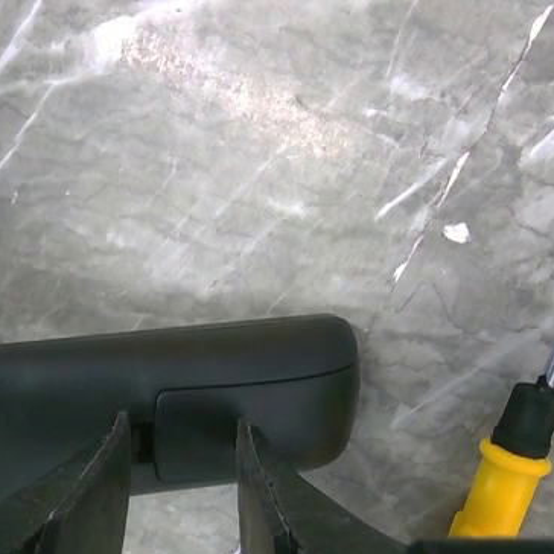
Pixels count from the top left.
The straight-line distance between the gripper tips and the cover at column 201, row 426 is 0.006 m.
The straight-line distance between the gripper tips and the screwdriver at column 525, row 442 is 0.095 m.
